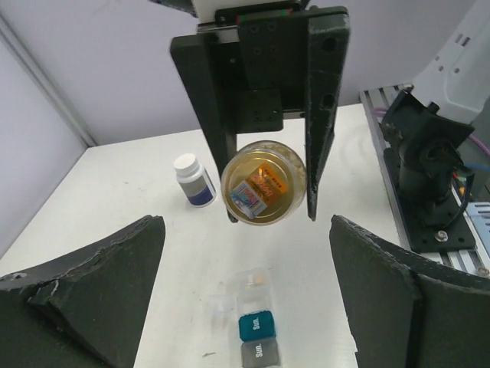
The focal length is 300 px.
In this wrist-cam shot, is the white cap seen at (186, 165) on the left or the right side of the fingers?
left
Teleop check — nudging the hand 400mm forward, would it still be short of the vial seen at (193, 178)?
No
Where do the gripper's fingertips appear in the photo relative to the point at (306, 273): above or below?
Above
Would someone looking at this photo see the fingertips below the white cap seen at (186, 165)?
Yes
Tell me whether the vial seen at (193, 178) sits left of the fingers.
Yes
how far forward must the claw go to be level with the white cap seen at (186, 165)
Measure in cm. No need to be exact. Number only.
25
